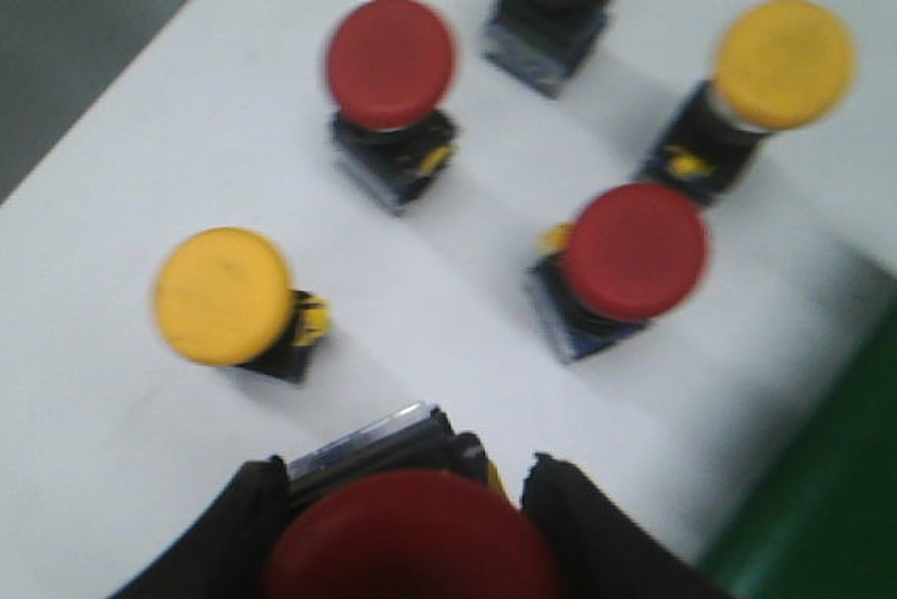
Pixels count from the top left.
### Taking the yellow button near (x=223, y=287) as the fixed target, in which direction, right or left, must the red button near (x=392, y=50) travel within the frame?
left

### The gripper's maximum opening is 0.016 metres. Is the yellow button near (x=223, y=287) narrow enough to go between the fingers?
nope

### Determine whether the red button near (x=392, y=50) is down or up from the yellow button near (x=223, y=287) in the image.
up

